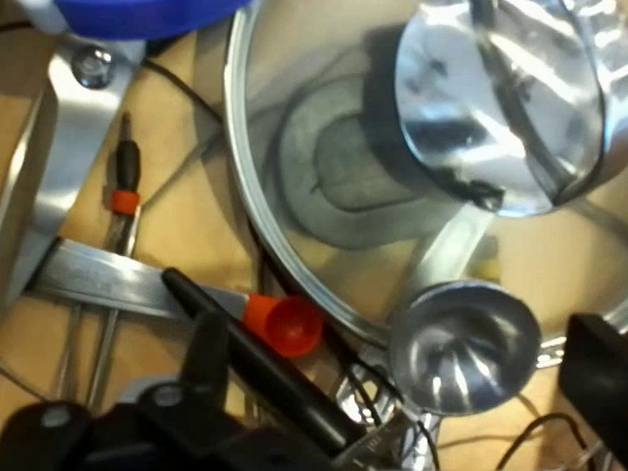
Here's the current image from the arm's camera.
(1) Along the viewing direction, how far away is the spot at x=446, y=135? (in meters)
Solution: about 0.178 m
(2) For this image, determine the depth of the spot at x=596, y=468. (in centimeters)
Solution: about 21.7 cm
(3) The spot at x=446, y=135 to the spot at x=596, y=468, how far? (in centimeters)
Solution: about 13.0 cm
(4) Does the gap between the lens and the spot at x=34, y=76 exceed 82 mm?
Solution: yes
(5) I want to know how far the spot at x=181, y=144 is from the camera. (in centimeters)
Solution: about 20.1 cm
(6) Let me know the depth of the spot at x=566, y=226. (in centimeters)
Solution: about 22.0 cm
